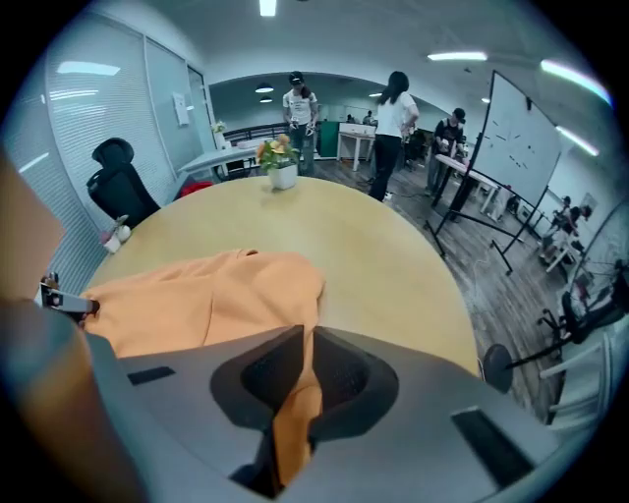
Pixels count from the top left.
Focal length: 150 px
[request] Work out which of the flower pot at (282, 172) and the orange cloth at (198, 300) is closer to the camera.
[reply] The orange cloth is closest.
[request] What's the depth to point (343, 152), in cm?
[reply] About 318 cm.
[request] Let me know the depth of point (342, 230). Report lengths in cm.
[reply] It's 28 cm away.
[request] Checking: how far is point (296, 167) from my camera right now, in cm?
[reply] About 40 cm from the camera.
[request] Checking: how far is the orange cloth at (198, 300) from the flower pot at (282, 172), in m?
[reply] Estimated: 0.37 m.
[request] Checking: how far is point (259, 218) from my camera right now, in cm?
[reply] 32 cm from the camera.
